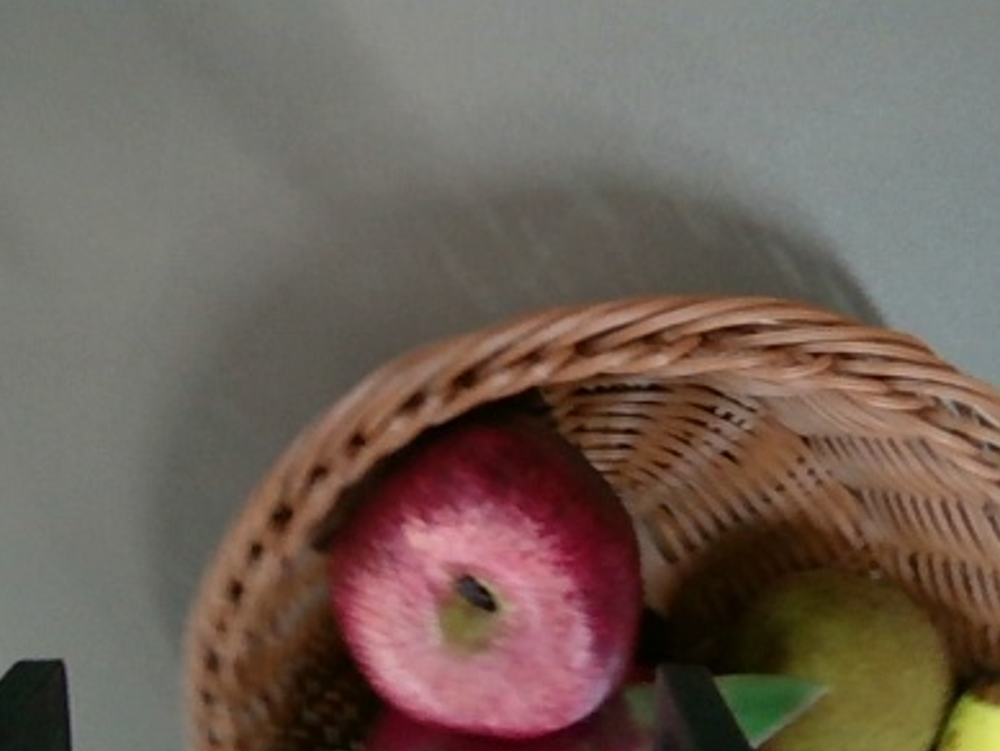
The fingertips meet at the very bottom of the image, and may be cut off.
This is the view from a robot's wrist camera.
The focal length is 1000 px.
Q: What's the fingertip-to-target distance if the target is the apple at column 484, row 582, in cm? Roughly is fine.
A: 6
